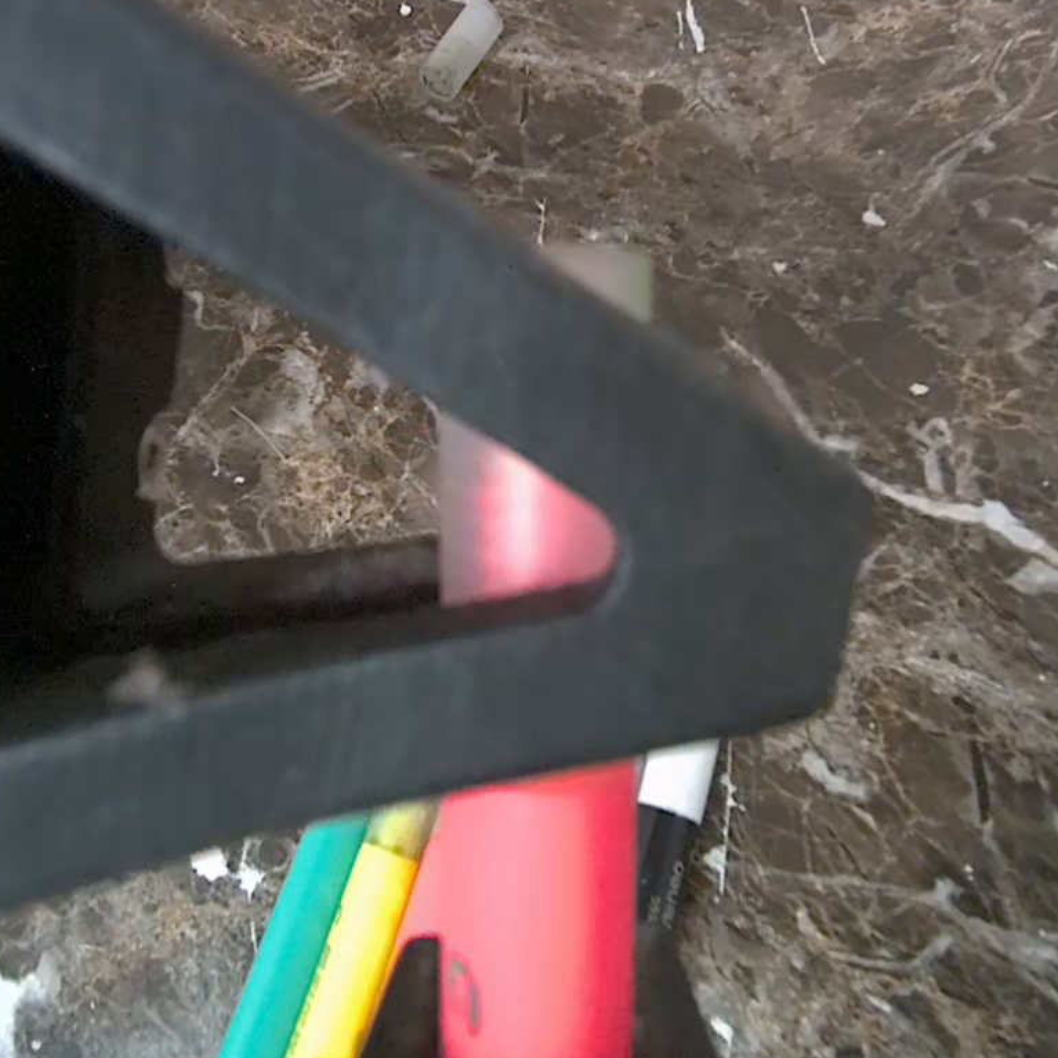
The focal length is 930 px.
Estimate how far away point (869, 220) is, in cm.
28.1
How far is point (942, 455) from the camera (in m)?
0.244
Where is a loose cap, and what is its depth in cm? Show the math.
Position in the image: (460, 46)
Edge pixels: (430, 96), (492, 4)
Apparent span = √((492 - 430)² + (96 - 4)²) = 111 px
Actual span ≈ 4.1 cm
Distance = focal length · actual span / apparent span = 930 · 4.1 / 111 = 34.4 cm
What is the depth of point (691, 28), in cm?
33.2
